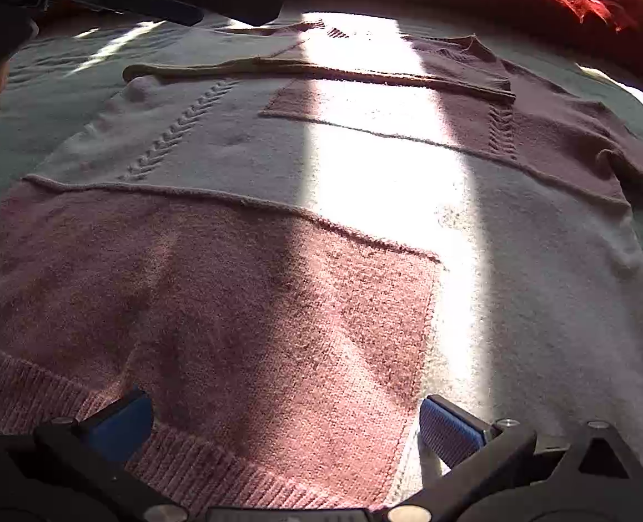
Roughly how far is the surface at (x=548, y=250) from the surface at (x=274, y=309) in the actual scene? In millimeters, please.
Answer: 160 mm
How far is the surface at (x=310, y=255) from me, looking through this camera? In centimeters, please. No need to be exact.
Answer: 20 cm
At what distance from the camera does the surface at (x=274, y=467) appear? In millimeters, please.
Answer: 139 mm
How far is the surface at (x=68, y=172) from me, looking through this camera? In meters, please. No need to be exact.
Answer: 0.26 m
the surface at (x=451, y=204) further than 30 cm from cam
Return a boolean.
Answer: False
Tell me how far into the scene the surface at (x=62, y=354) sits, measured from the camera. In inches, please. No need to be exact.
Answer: 6 in
